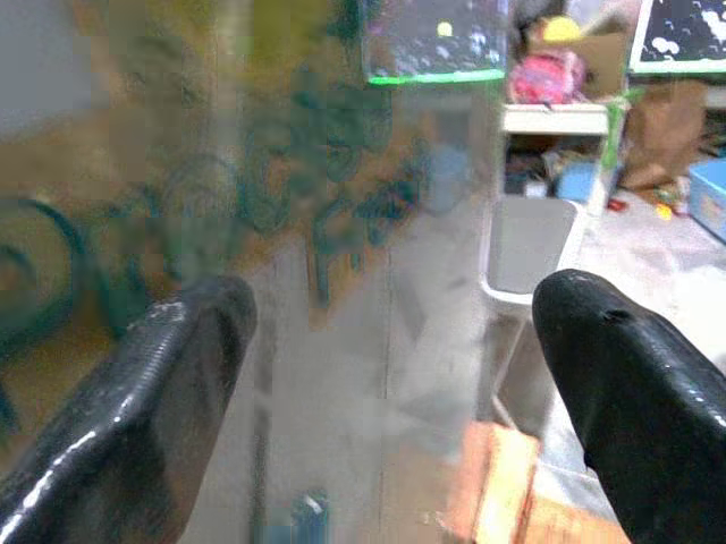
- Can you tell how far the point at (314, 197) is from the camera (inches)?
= 5.6
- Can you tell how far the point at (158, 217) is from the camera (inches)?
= 3.7
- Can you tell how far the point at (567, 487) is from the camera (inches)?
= 34.7
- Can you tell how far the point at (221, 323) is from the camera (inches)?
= 3.3
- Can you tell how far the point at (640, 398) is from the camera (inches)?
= 2.6
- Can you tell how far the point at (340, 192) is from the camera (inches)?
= 6.1
